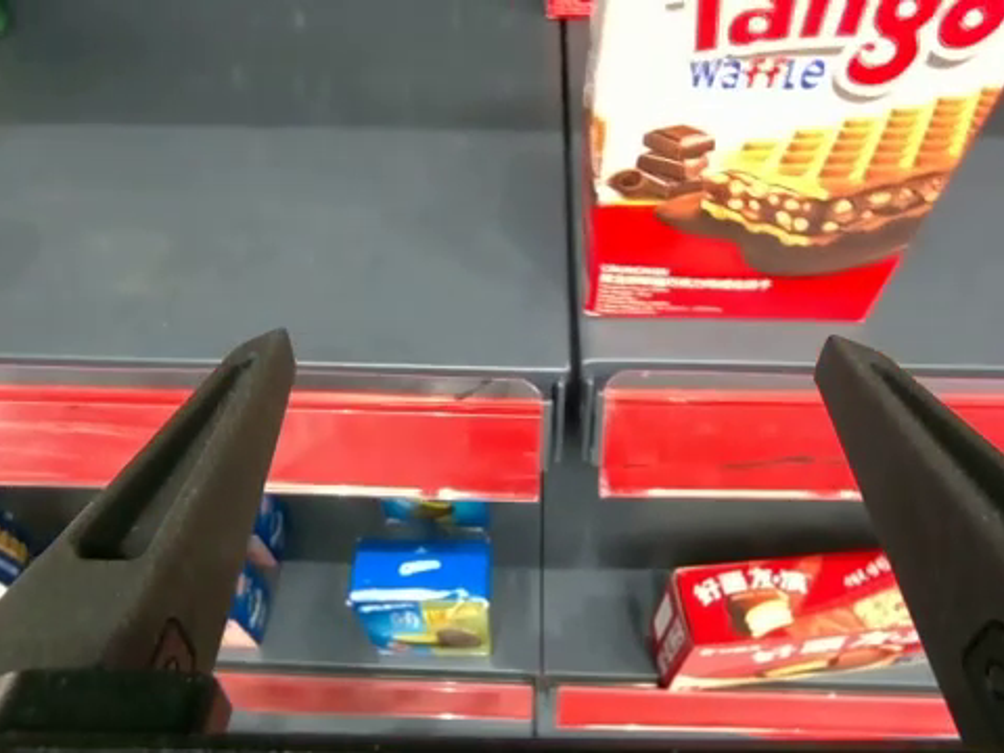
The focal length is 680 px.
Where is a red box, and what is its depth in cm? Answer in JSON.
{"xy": [800, 615], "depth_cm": 45.3}
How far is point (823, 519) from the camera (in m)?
0.60
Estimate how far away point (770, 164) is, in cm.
18.1
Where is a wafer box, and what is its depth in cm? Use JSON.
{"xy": [787, 113], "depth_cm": 16.9}
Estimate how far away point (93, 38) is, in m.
0.35
